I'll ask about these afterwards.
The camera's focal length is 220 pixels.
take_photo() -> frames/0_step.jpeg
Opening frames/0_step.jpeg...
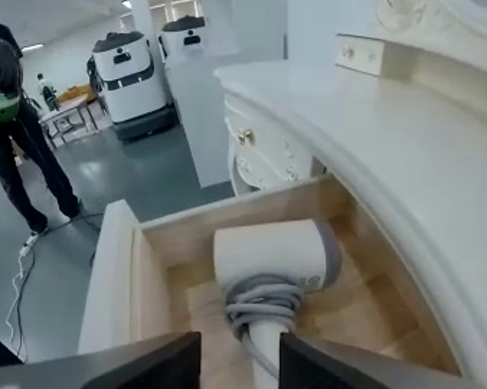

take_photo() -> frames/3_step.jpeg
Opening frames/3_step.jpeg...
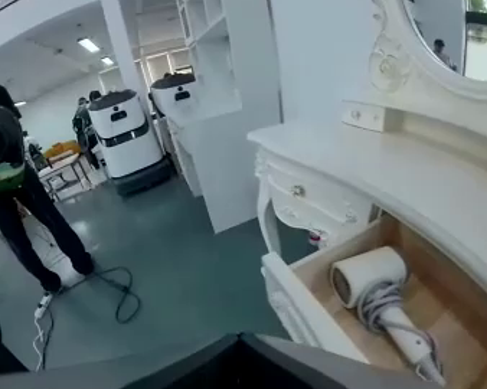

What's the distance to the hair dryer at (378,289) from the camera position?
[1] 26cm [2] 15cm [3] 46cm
1
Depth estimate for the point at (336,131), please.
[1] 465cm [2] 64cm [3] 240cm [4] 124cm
2
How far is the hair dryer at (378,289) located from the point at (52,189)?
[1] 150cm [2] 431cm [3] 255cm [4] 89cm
2
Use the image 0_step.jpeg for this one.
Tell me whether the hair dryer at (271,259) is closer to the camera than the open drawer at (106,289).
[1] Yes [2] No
2
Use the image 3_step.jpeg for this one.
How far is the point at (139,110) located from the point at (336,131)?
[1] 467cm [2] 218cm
2
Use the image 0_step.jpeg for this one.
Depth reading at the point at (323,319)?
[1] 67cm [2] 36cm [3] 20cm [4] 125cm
3
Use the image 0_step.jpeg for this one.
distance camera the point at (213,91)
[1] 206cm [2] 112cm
2
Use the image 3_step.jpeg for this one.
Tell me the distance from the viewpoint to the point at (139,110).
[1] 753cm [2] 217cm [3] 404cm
2
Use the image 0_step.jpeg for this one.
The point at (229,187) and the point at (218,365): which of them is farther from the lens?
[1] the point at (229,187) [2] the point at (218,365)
1
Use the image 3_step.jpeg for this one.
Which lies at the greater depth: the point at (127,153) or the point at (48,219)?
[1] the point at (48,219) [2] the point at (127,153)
2
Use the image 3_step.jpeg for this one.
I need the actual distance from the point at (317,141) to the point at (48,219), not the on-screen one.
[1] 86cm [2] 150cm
2
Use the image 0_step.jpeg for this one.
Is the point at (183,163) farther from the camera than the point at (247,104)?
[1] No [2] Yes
2
